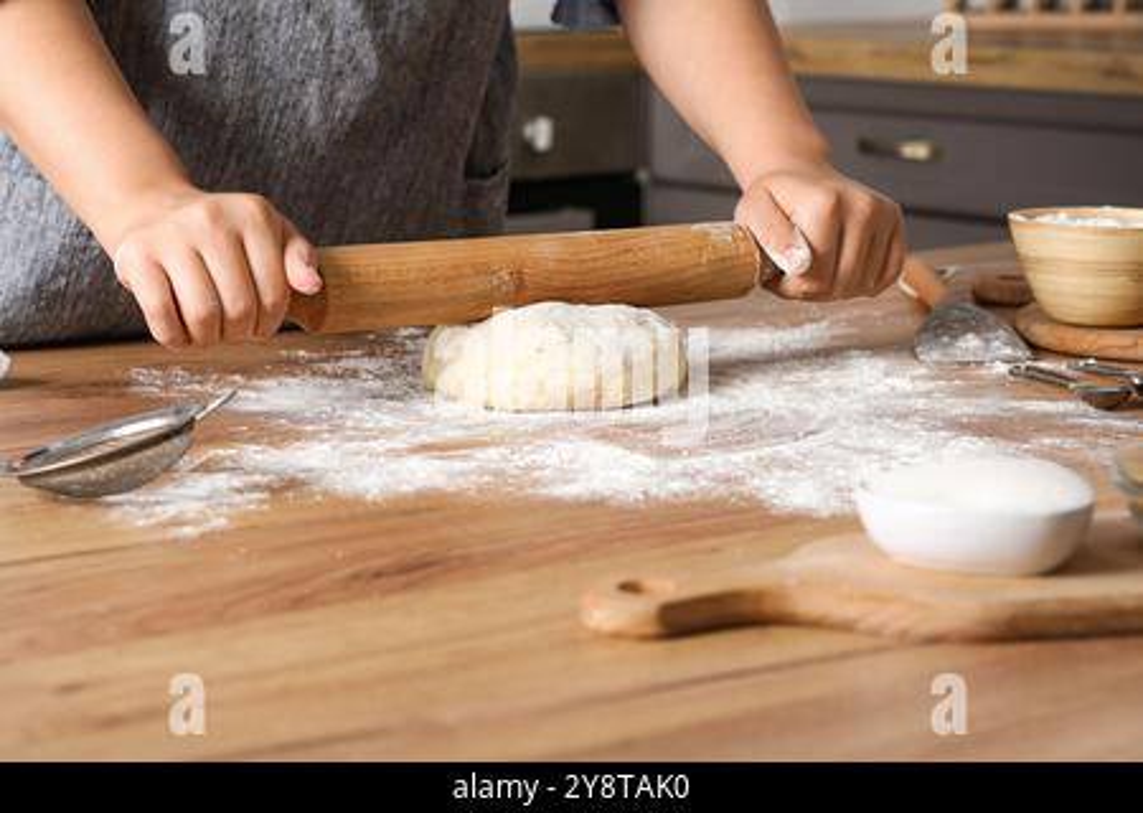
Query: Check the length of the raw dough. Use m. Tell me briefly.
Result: About 0.14 metres.
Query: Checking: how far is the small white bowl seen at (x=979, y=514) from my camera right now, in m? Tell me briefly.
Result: Roughly 1.23 metres from the viewpoint.
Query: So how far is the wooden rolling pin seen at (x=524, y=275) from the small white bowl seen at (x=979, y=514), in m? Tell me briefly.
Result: They're about 0.47 metres apart.
